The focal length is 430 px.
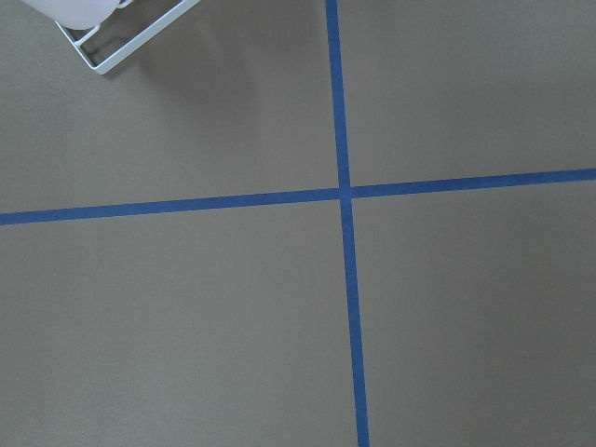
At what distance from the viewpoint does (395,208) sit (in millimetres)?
377

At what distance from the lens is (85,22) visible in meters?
0.293

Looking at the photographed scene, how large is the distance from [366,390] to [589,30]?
14.40 inches

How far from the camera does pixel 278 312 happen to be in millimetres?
381

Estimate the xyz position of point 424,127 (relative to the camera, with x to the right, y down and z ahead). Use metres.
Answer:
(0.109, -0.086, 0.375)

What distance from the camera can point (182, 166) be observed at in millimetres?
383

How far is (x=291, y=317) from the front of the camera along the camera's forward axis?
38.1cm

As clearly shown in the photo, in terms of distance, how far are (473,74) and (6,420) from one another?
0.518 m

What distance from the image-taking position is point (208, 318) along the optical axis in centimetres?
38.4

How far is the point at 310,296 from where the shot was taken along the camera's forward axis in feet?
1.247

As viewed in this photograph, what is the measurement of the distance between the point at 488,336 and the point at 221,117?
30.1cm

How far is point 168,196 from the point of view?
383 mm

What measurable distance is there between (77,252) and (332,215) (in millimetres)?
230

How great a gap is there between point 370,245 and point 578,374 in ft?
0.695

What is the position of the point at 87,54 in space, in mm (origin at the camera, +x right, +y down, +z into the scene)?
(-187, -151, 381)

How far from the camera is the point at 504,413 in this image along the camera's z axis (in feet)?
1.231

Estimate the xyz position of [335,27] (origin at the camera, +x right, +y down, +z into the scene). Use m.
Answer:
(0.032, -0.172, 0.376)

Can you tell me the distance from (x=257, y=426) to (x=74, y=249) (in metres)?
0.227
